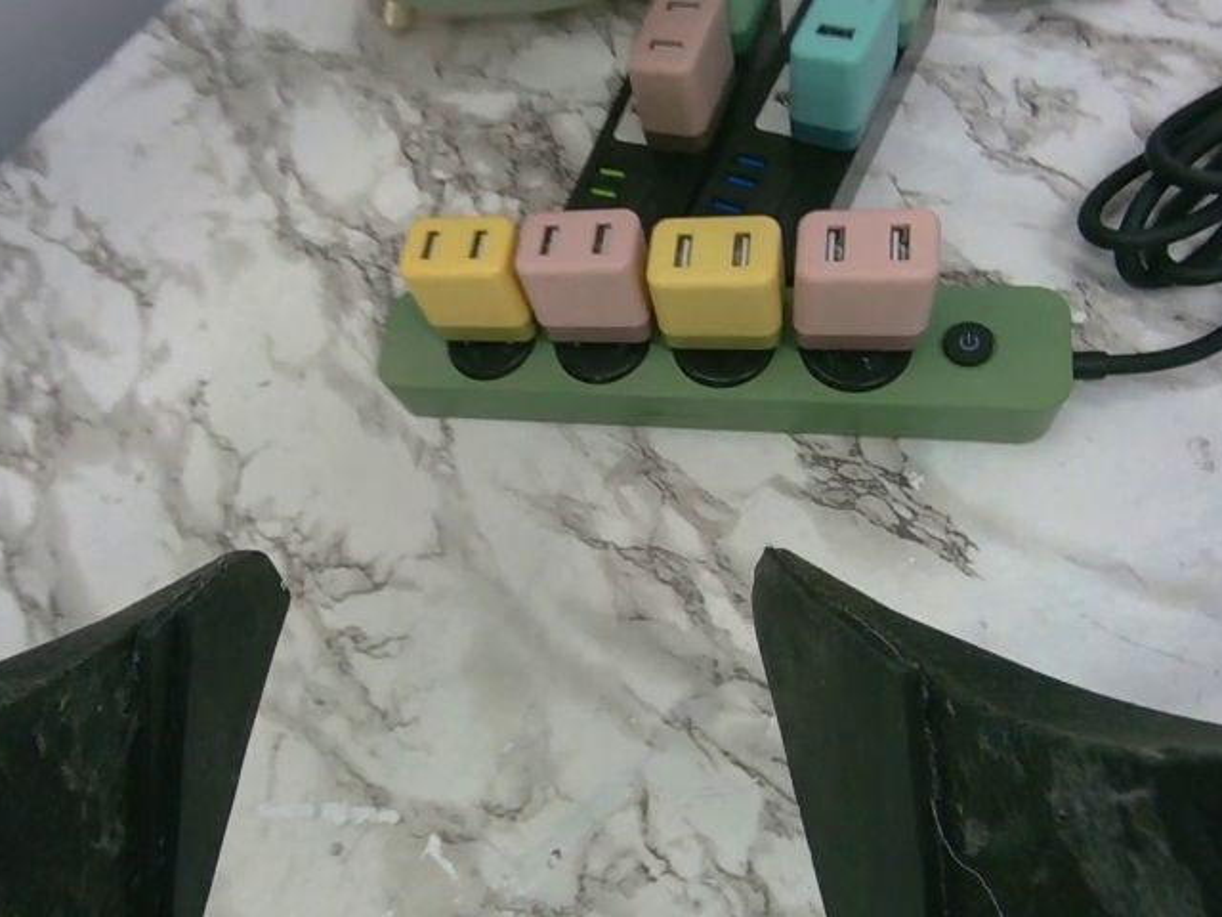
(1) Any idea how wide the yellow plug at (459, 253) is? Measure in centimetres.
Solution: Approximately 4.0 cm
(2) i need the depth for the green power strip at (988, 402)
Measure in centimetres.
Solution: Approximately 26.8 cm
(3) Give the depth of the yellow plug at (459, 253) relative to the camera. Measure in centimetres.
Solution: Approximately 28.5 cm
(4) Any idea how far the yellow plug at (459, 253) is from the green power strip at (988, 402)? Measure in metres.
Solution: Approximately 0.182 m
